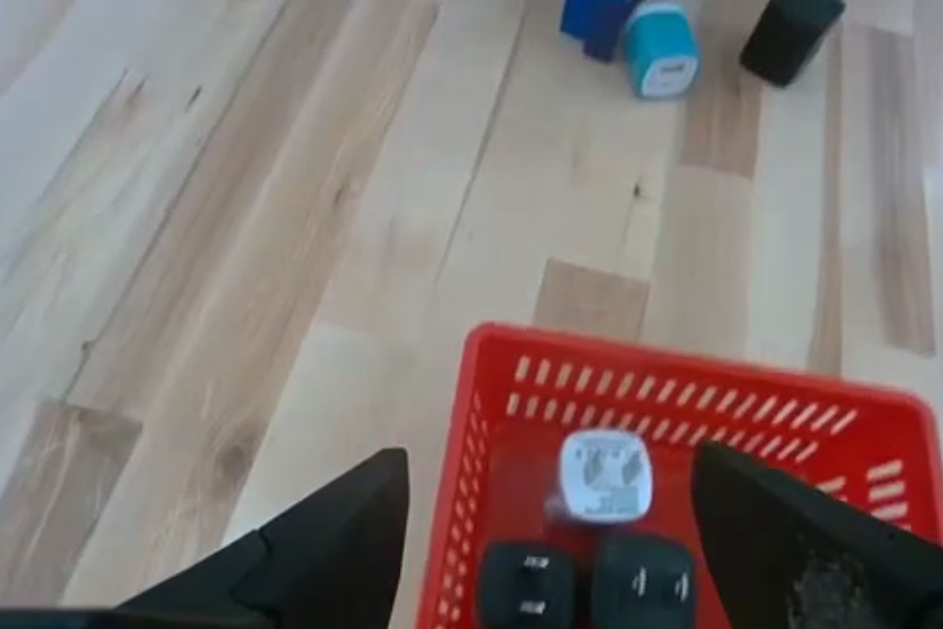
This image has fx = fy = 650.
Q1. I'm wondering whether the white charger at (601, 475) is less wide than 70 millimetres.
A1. Yes

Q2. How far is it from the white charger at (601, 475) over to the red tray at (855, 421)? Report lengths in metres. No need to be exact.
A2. About 0.09 metres.

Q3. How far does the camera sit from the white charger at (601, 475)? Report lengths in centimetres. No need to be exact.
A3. 21 centimetres.

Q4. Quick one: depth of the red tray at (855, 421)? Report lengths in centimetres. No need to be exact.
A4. Roughly 22 centimetres.

